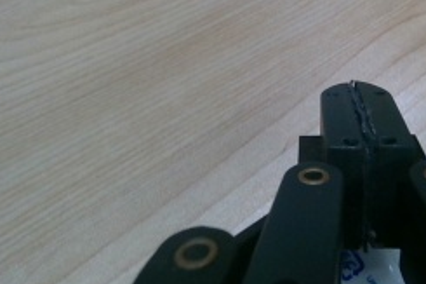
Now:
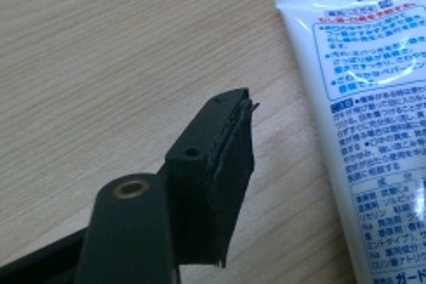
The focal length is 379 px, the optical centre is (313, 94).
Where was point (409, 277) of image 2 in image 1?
out of view
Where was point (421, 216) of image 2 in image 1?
out of view
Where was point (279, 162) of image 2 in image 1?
out of view
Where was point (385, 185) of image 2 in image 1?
out of view
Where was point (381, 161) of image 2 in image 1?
out of view
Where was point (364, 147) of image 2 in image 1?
out of view
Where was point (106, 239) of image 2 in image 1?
on the gripper
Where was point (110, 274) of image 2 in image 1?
on the gripper
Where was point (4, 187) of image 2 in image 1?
out of view
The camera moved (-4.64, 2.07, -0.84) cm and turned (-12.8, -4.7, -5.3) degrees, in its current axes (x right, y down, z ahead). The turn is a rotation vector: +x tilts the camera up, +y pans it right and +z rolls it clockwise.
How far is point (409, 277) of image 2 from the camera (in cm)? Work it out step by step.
Same point in image 1: out of view, so can't triangulate
Depth ≈ 9.6 cm
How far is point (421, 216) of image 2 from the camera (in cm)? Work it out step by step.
Same point in image 1: out of view, so can't triangulate
Depth ≈ 10.0 cm
